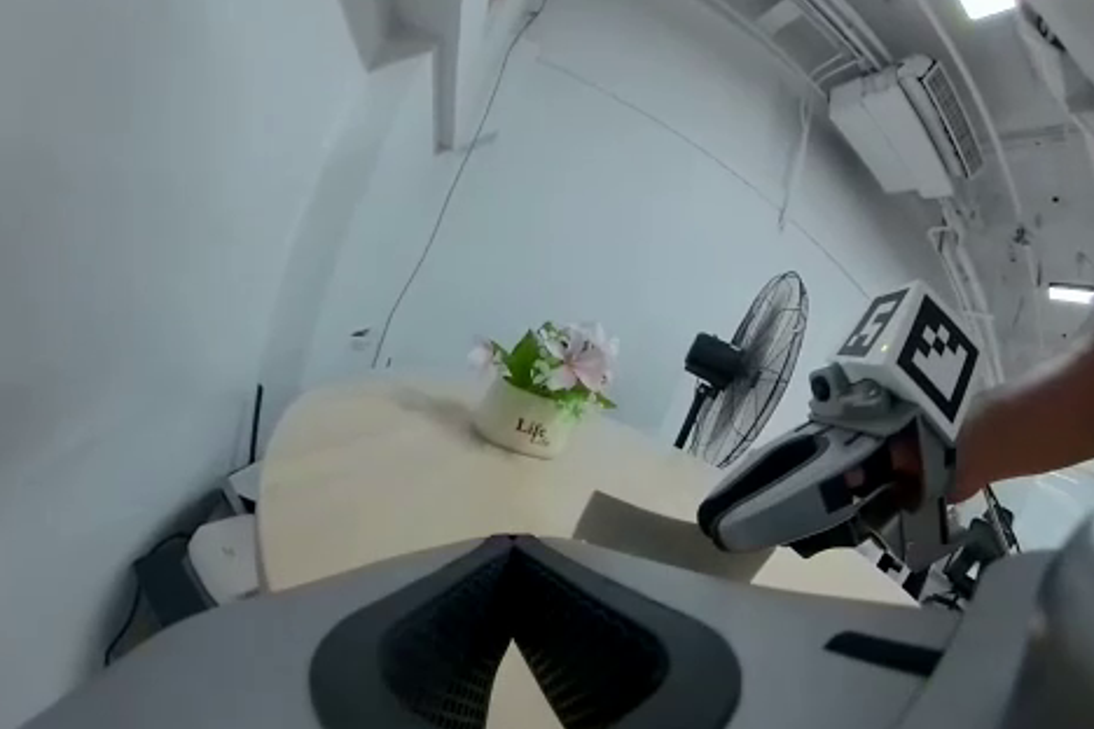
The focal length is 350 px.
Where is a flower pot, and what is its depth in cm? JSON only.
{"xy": [520, 421], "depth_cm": 41.8}
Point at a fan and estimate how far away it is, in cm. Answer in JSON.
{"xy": [744, 377], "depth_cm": 109.6}
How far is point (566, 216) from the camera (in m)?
1.524
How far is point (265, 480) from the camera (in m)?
0.200
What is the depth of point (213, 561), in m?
0.408
